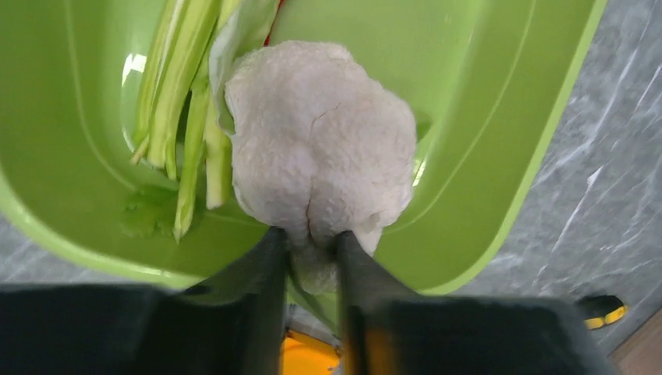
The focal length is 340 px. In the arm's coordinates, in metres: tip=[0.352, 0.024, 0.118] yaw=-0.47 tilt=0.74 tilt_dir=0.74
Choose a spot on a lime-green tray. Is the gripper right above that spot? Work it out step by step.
Lime-green tray: pixel (484, 156)
Where the gripper would land: (316, 229)
Error right in the picture ≈ 0.136 m
Error up in the picture ≈ 0.024 m
Picture right, in the arm's axes = (cos(yaw), sin(yaw)) = (cos(-0.47), sin(-0.47)) = (0.892, -0.453)
Picture up, in the arm's axes = (-sin(yaw), cos(yaw)) = (0.453, 0.892)
Move = error right × picture right + error up × picture up = 0.136 × (0.892, -0.453) + 0.024 × (0.453, 0.892) = (0.132, -0.040) m
New position = tip + move = (0.352, 0.024) + (0.132, -0.040) = (0.484, -0.016) m
Length of the move = √(0.132² + (-0.040)²) = 0.138 m
Lined up (within 0.02 m)? 0.138 ≥ 0.02, so no
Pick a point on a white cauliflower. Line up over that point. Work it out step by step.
White cauliflower: pixel (320, 144)
Where the gripper would land: (316, 229)
Error right in the picture ≈ -0.003 m
Error up in the picture ≈ 0.039 m
Picture right, in the arm's axes = (cos(yaw), sin(yaw)) = (cos(-0.47), sin(-0.47)) = (0.892, -0.453)
Picture up, in the arm's axes = (-sin(yaw), cos(yaw)) = (0.453, 0.892)
Move = error right × picture right + error up × picture up = -0.003 × (0.892, -0.453) + 0.039 × (0.453, 0.892) = (0.015, 0.036) m
New position = tip + move = (0.352, 0.024) + (0.015, 0.036) = (0.367, 0.060) m
Length of the move = √(0.015² + 0.036²) = 0.039 m
Lined up to begin with (within 0.02 m)? 0.039 ≥ 0.02, so no
